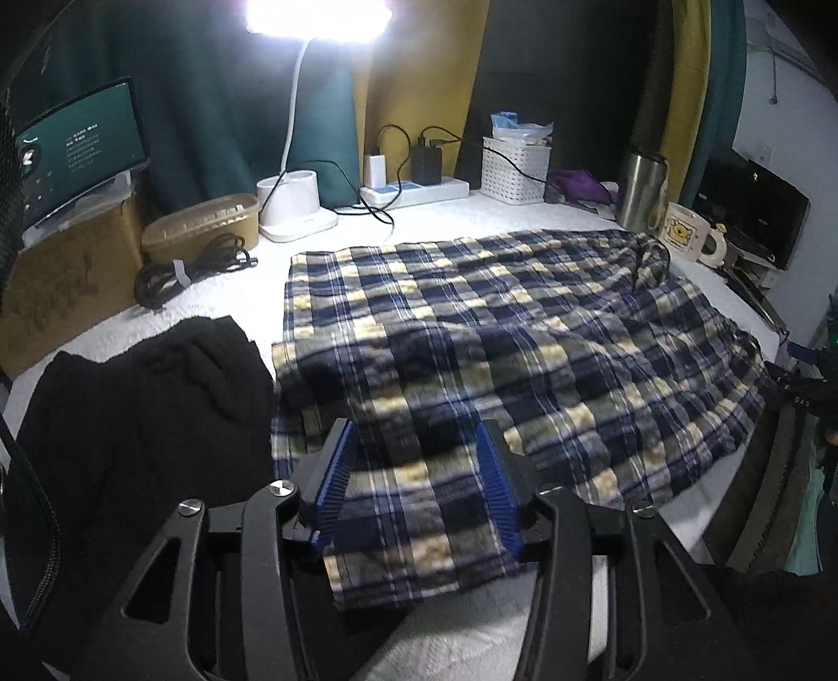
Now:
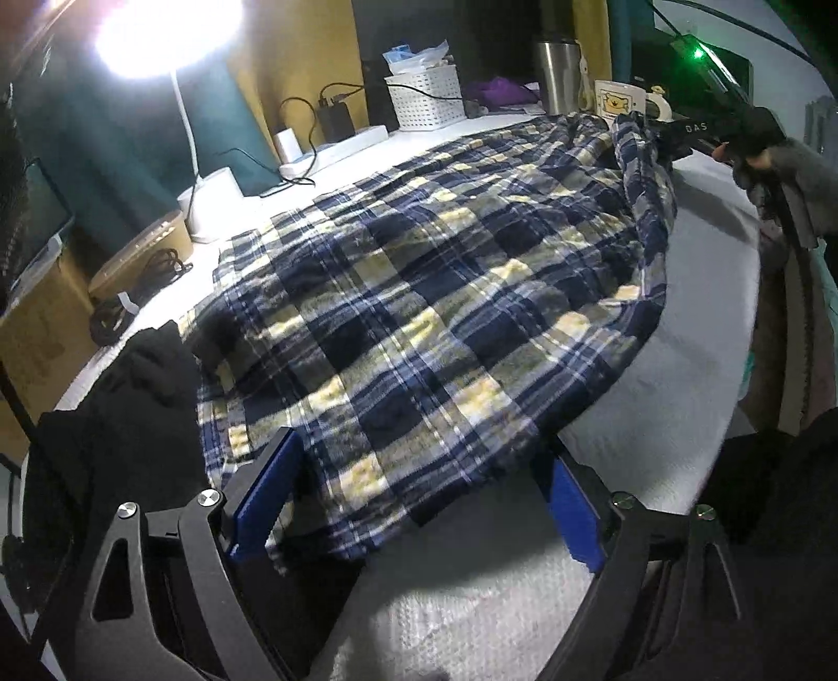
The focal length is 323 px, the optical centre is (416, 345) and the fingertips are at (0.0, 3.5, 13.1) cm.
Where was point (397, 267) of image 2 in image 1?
[495, 383]
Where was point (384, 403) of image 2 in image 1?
[463, 500]
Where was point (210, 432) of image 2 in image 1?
[285, 469]
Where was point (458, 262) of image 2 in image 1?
[542, 393]
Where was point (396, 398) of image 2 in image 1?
[474, 500]
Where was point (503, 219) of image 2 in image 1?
[585, 365]
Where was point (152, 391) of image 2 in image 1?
[211, 395]
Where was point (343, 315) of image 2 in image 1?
[443, 412]
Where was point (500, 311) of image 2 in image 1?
[565, 455]
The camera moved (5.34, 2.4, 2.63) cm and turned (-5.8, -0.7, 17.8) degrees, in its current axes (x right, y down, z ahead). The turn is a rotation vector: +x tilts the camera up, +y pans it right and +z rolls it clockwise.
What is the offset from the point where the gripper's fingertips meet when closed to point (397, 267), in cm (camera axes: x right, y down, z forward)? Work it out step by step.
In image 1: (495, 383)
Lens distortion: small
With the camera's turn undone = (495, 383) rotated by (5.8, 0.7, -17.8) degrees = (502, 324)
Shift in x = 502 - 397 = 105 px
Pixels from centre = 502 - 416 = 86 px
Depth = (focal length × move right - pixels from centre × move ahead) / shift = (323 × 5.34 - 86 × 2.63) / 105 = (1724.82 - 226.18) / 105 = 1498.64 / 105 = 14.3 cm
Right of the camera = (x - centre x) × depth / focal length = (397 - 416) × 14.3 / 323 = -0.8 cm
Down from the camera = (y - centre y) × depth / focal length = (267 - 345) × 14.3 / 323 = -3.5 cm
Offset = (right, down, depth) - fingertips = (-0.8, -3.5, 14.3) - (0.0, 3.5, 13.1) = (-0.8, -7.0, 1.2) cm
Between the fingers? no
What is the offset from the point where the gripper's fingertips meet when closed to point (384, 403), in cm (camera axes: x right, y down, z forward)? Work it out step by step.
In image 1: (463, 500)
Lens distortion: too large to triangulate
Depth ≈ 11.4 cm
Right of the camera = (x - centre x) × depth / focal length = (384 - 416) × 11.4 / 323 = -1.1 cm
Down from the camera = (y - centre y) × depth / focal length = (403 - 345) × 11.4 / 323 = 2.0 cm
Offset = (right, down, depth) - fingertips = (-1.1, 2.0, 11.4) - (0.0, 3.5, 13.1) = (-1.1, -1.5, -1.7) cm
Between the fingers? maybe
